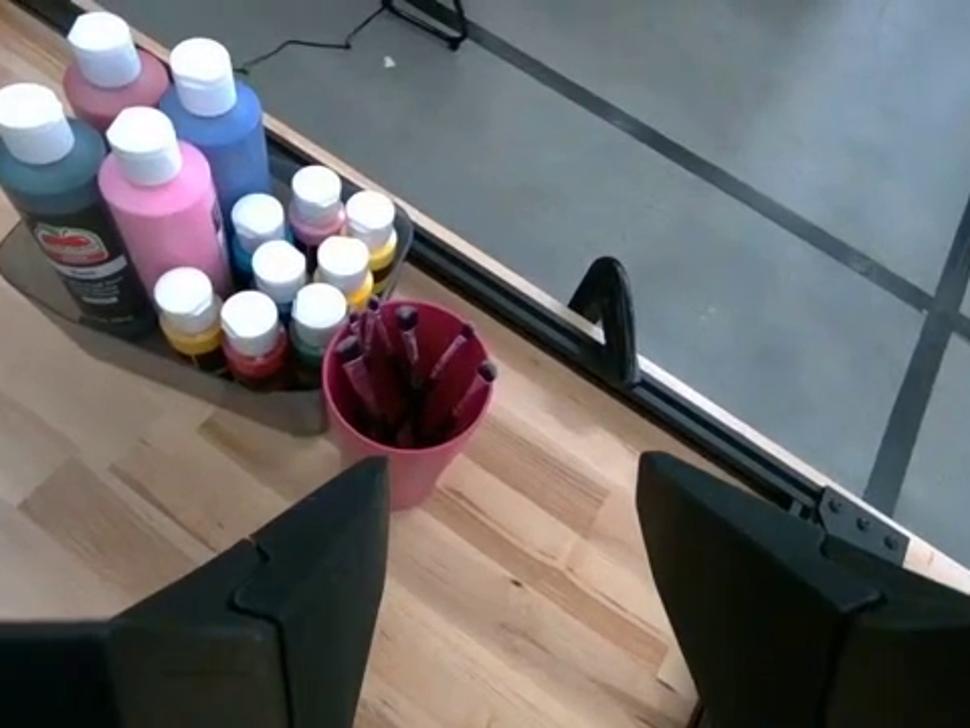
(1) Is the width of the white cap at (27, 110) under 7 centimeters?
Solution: yes
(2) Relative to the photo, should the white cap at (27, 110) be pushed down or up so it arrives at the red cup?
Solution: down
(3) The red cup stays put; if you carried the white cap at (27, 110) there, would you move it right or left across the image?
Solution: right
